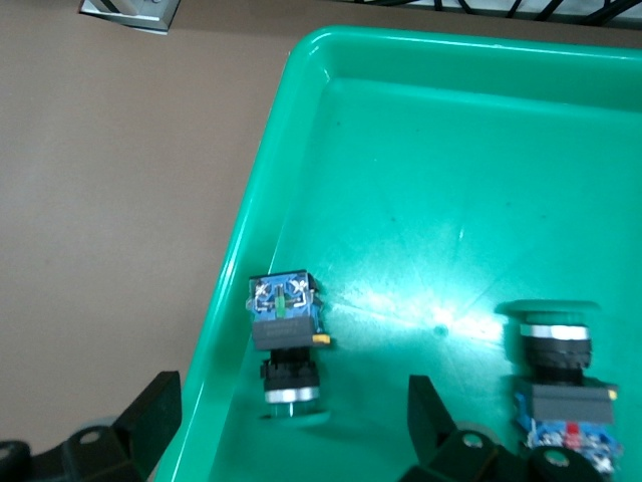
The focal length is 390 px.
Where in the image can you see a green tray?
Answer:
(264, 200)
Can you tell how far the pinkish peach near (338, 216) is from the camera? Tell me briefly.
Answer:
The camera can't see the pinkish peach from here.
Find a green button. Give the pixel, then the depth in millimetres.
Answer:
(285, 336), 197 millimeters
